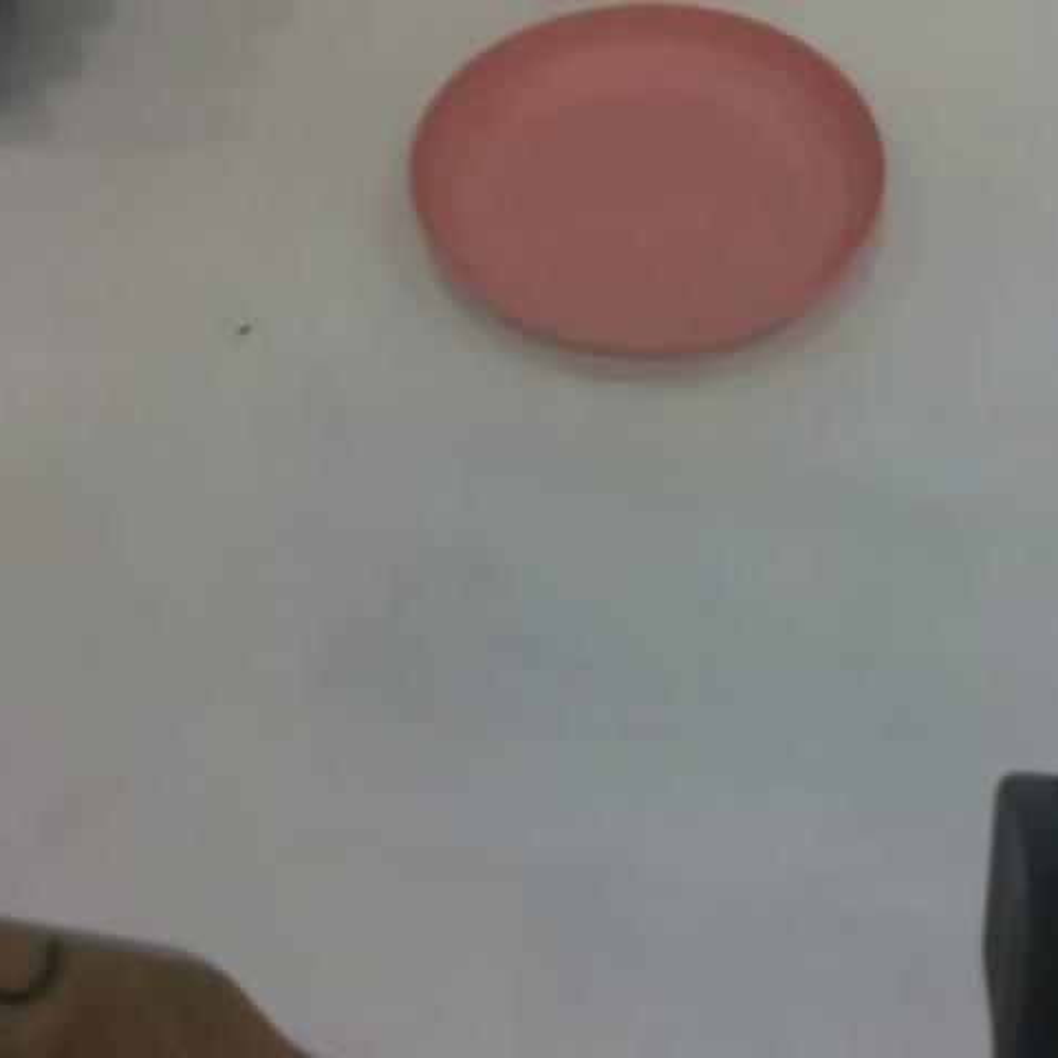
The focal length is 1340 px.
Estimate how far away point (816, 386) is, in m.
0.537
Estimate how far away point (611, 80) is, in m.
0.624
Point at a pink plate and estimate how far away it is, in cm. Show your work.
Location: (646, 177)
Edge pixels: (413, 181), (882, 181)
Size in pixels = 882 - 413 = 469 px
Real size ~ 20.2 cm
Distance from the camera = focal length * real size / size in pixels = 1340 * 20.2 / 469 = 57.7 cm
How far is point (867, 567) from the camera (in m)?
0.495
